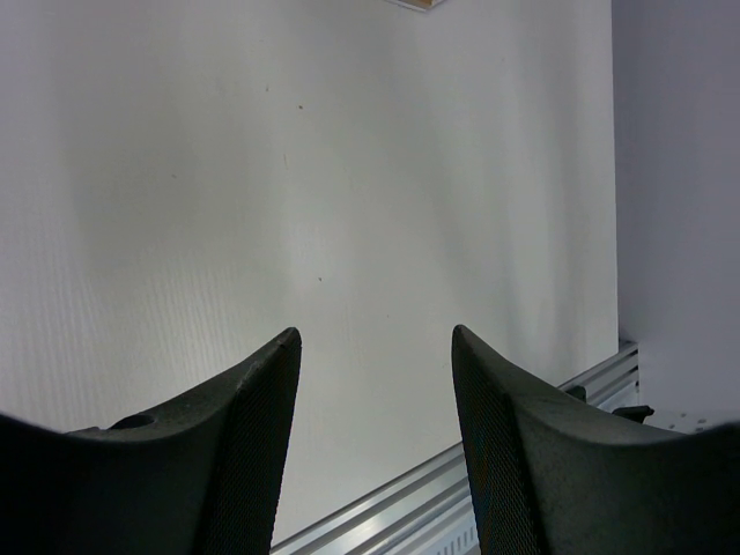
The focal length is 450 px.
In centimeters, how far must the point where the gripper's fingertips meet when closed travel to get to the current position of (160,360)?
21.0

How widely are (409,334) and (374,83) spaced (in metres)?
0.23

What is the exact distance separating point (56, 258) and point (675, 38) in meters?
0.84

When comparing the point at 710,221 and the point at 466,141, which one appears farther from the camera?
the point at 710,221

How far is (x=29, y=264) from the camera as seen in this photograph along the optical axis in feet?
0.83

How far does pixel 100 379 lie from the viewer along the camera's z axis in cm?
27.7

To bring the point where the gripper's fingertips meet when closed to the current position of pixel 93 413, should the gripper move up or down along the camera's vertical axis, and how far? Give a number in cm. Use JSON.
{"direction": "down", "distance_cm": 6.4}

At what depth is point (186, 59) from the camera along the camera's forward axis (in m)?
0.30

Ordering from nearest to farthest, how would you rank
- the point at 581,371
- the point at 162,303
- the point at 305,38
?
the point at 162,303
the point at 305,38
the point at 581,371

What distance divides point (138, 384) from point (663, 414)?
0.83 meters

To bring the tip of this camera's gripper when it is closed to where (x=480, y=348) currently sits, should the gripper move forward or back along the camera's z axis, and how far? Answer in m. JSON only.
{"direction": "back", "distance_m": 0.030}

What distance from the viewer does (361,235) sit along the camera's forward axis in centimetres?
40.1

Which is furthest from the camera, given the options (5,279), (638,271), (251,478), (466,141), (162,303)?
(638,271)

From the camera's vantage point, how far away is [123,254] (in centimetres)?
28.2

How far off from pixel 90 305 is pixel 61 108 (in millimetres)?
116

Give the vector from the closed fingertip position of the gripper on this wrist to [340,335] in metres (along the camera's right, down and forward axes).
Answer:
(-0.030, 0.030, 0.243)

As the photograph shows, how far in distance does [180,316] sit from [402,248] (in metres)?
0.21

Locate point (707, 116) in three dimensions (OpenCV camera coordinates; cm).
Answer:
(49.0, -24.2, 66.4)

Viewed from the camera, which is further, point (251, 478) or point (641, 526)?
point (251, 478)

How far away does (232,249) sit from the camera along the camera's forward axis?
0.33 meters

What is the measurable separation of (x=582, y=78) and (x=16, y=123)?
0.65 m

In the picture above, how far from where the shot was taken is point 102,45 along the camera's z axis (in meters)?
0.27

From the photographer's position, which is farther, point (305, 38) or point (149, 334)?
point (305, 38)

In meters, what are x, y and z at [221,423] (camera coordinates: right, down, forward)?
(-0.026, 0.024, 0.075)

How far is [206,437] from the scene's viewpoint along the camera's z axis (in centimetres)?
6.9

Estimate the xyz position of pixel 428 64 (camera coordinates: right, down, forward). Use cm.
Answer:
(5.1, -21.2, 44.3)

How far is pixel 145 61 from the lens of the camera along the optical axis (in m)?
0.28
